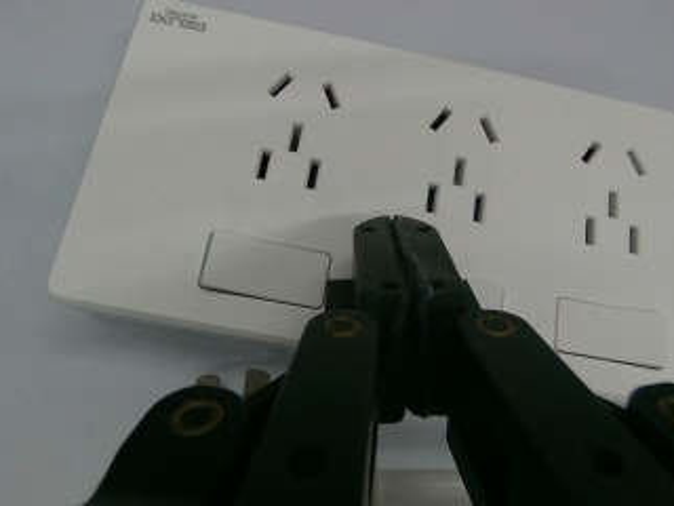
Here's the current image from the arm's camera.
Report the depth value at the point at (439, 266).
Maybe 3.3 inches.
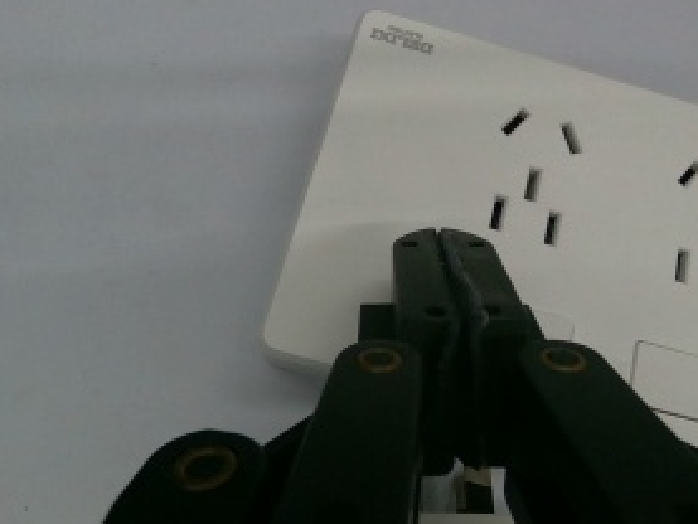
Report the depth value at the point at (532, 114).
Maybe 5.0 inches.
